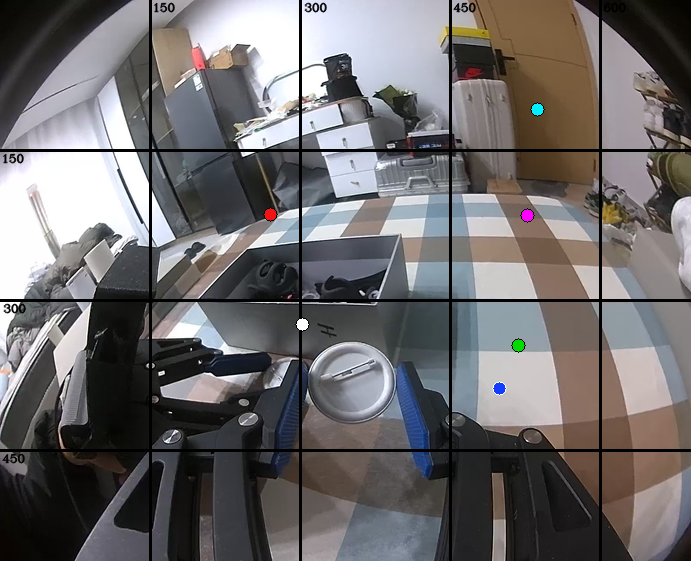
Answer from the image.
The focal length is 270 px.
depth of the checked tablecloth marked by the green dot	0.182 m
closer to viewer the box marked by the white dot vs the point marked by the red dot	the box marked by the white dot
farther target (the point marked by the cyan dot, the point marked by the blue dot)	the point marked by the cyan dot
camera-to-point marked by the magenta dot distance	0.334 m
